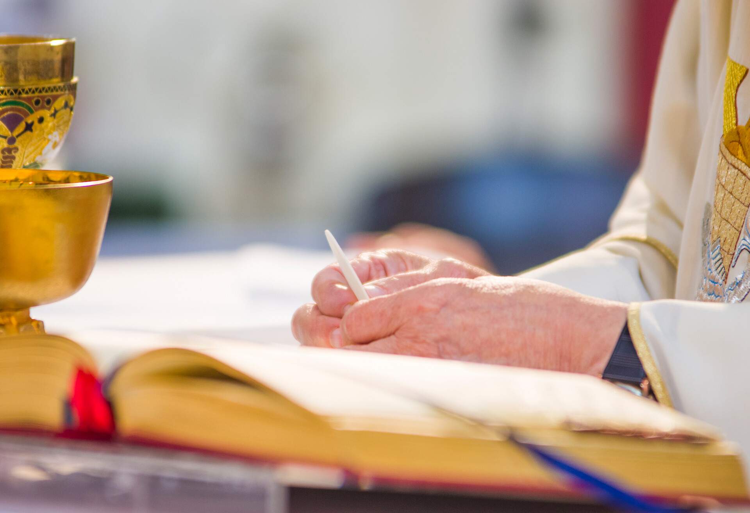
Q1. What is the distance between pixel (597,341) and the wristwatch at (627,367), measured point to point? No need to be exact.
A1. roughly 2 cm

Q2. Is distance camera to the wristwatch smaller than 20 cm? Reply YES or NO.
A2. NO

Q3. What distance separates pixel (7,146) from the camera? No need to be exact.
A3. roughly 58 cm

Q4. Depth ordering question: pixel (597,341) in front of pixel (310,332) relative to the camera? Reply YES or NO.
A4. YES

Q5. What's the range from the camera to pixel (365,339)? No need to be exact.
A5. roughly 60 cm

